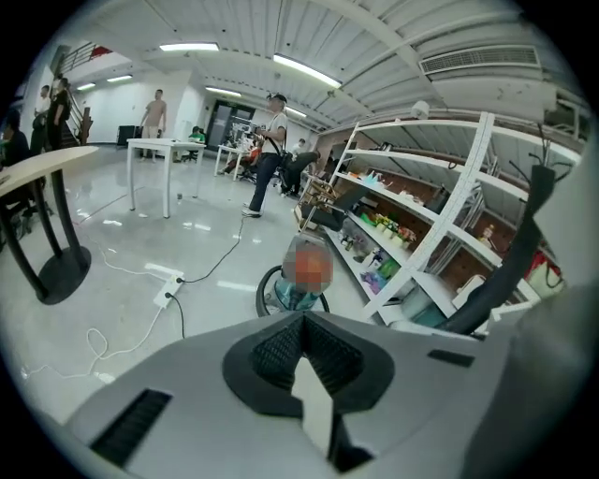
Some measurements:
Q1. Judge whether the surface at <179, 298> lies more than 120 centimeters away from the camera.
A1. nope

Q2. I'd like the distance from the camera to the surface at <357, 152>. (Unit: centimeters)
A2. 184.8

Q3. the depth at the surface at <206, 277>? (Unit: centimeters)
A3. 88.9

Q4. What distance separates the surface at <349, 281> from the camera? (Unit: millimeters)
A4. 1566

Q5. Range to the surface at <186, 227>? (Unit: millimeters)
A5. 1206

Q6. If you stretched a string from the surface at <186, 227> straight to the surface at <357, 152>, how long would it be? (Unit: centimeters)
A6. 241.7

